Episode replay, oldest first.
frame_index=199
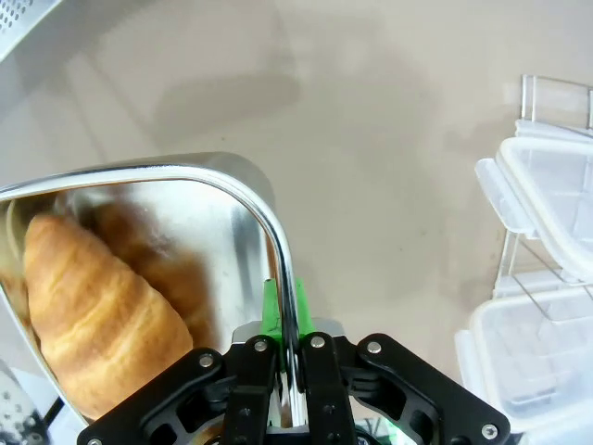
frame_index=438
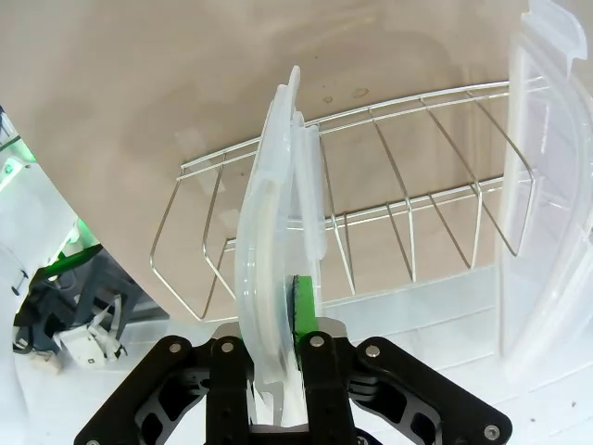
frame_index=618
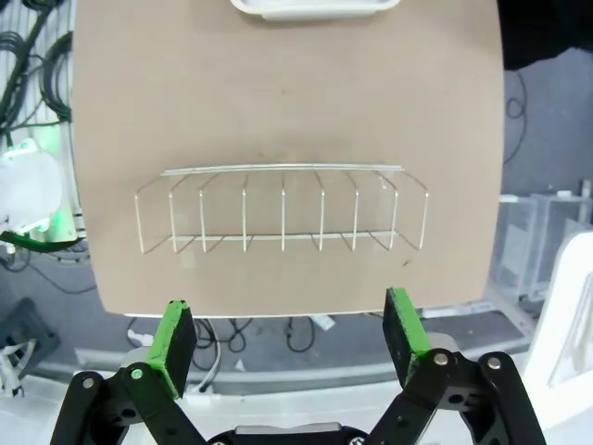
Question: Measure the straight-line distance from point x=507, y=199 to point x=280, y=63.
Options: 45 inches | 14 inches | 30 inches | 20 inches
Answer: 45 inches

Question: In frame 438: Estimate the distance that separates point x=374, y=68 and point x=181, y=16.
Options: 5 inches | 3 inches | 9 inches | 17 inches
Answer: 5 inches

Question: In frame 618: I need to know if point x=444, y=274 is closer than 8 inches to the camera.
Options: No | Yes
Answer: No

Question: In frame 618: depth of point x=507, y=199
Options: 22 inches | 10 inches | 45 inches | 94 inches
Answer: 45 inches

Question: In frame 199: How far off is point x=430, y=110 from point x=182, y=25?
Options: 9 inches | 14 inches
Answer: 9 inches

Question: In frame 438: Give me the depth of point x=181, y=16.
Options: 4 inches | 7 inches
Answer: 7 inches

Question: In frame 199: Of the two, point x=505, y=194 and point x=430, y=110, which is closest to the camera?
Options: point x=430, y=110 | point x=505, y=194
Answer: point x=505, y=194

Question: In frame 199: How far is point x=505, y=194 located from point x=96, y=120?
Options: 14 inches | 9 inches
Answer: 14 inches

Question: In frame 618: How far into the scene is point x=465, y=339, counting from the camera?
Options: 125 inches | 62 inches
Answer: 62 inches

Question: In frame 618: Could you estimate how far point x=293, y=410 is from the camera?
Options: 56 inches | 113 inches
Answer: 56 inches

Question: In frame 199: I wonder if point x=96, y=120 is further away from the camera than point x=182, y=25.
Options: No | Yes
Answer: Yes

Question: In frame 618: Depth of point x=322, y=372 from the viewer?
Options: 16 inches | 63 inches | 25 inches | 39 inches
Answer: 63 inches

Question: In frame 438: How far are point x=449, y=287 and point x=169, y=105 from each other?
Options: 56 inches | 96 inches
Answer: 56 inches

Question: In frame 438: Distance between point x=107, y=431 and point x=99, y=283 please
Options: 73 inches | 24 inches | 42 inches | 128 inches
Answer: 73 inches

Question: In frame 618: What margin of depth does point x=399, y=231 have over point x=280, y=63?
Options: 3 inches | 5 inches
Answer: 3 inches

